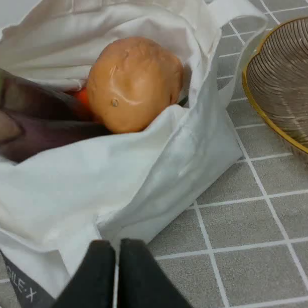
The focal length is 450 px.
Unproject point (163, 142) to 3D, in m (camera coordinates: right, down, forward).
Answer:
(0.005, -0.007, 0.273)

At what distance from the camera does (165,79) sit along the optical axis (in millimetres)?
296

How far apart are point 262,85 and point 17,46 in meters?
0.200

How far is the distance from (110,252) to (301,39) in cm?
36.6

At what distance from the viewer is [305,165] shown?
13.33 inches

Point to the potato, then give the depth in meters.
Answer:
(133, 82), 0.287 meters

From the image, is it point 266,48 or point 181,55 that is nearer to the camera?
point 181,55

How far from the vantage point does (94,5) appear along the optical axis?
345mm

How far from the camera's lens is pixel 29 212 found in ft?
0.847

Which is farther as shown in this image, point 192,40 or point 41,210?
point 192,40

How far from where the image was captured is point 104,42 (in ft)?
1.222

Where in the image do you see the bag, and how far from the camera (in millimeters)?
[95, 190], 257 millimeters

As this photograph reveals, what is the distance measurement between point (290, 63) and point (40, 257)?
281 millimetres

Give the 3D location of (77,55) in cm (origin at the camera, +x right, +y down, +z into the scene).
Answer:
(-6.4, -8.2, 37.1)

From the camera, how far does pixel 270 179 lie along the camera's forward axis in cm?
33.1

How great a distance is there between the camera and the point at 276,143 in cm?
35.9

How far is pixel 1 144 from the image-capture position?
0.247 m

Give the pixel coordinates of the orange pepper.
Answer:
(84, 97)

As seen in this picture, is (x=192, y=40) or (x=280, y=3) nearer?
(x=192, y=40)

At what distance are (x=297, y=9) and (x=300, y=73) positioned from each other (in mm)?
144
